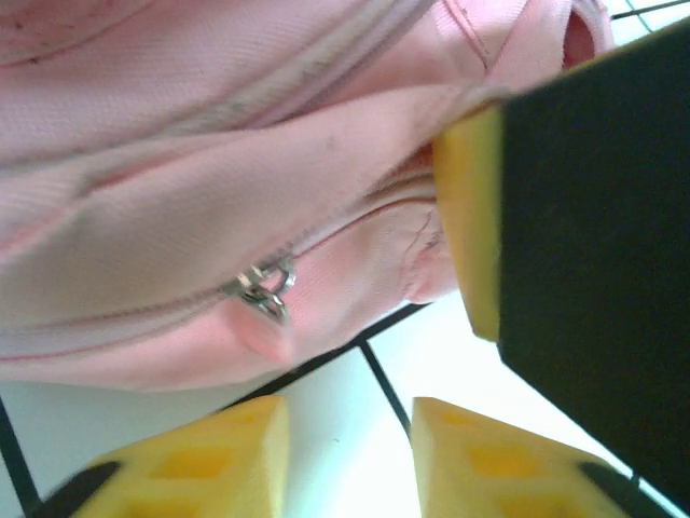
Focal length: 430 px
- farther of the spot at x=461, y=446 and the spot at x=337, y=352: the spot at x=337, y=352
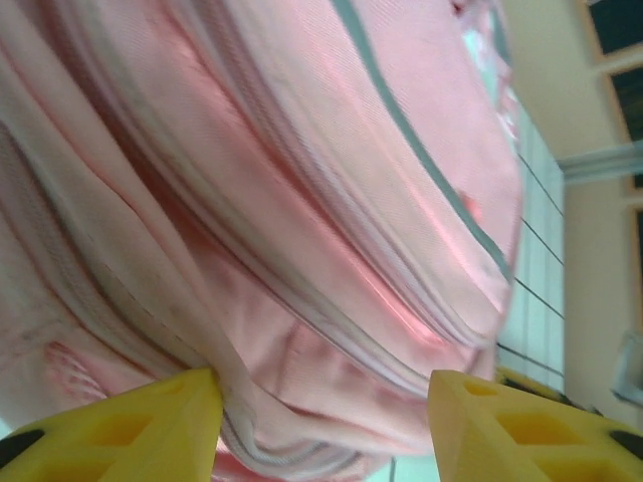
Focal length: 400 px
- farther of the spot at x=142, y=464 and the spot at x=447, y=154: the spot at x=447, y=154
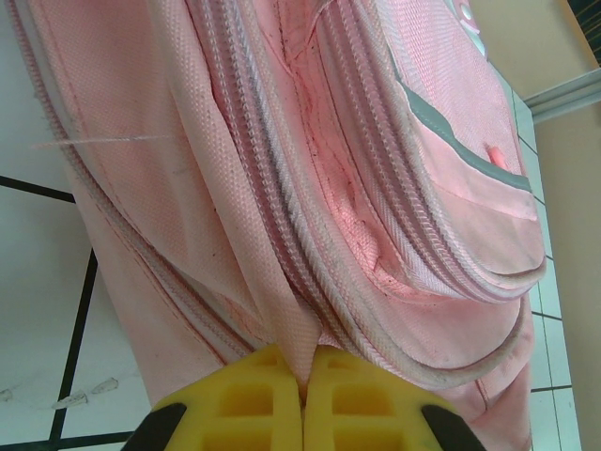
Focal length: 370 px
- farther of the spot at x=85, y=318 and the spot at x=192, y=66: the spot at x=85, y=318
